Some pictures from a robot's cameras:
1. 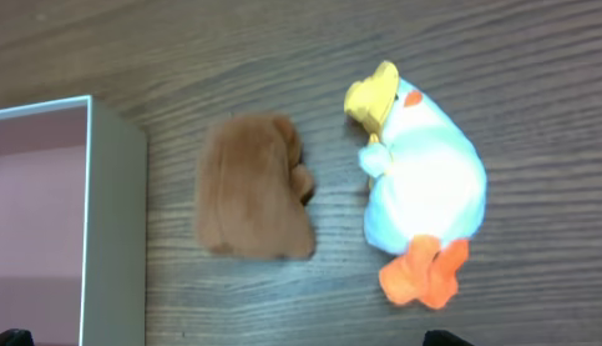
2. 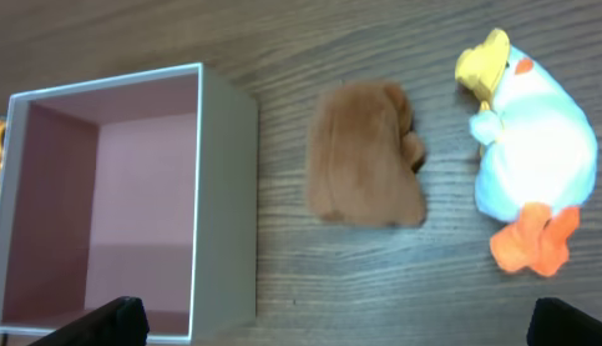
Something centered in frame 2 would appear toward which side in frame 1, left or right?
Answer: Left.
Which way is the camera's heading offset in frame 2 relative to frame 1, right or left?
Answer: Left.
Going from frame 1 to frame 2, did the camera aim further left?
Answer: Yes.
